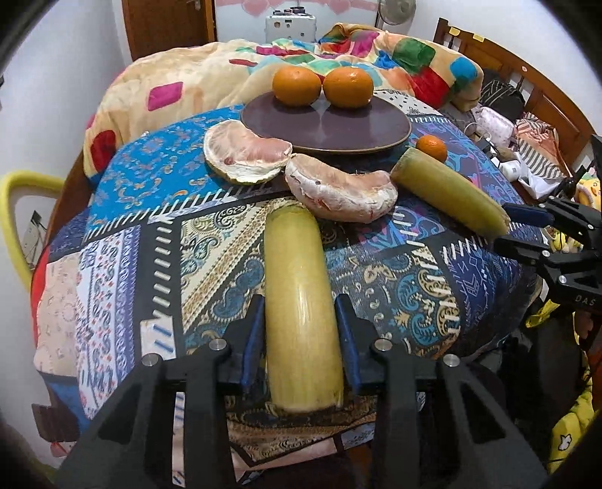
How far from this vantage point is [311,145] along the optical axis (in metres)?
0.21

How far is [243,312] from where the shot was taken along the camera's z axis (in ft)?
0.42

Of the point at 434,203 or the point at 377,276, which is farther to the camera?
the point at 434,203

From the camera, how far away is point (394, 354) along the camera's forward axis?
0.228 ft

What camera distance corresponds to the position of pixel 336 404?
78mm

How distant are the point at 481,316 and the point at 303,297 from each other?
145mm

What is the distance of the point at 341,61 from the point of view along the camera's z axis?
0.49 meters

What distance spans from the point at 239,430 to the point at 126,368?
0.08 m

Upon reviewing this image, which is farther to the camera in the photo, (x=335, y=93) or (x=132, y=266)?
(x=335, y=93)

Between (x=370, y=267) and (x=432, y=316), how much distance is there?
5.4 cm

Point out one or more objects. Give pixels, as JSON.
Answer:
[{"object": "carved wooden headboard", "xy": [551, 105]}]

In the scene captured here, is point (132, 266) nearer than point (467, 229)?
Yes

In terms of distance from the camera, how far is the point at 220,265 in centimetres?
14.6

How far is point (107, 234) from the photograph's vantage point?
0.518 ft

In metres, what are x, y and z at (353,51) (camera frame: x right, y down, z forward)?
(0.213, -0.794, 0.701)

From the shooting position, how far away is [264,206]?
17.5cm

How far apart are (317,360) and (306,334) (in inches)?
0.48

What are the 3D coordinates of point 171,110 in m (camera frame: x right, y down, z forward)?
(-0.288, -0.290, 0.387)
